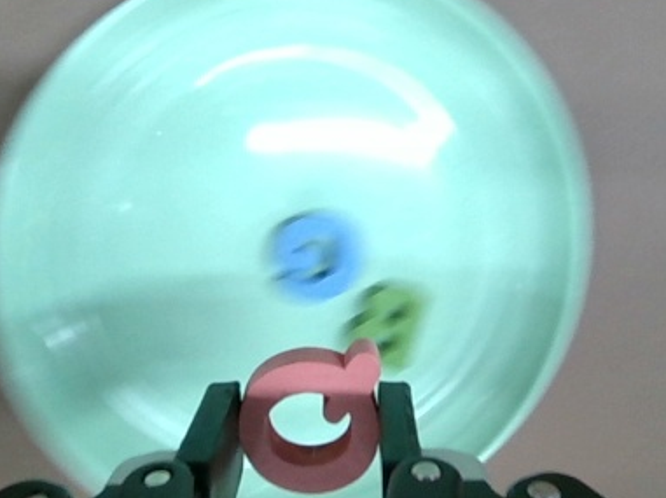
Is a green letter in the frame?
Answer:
Yes.
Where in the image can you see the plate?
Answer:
(140, 189)
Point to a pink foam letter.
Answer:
(310, 467)
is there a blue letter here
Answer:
Yes.
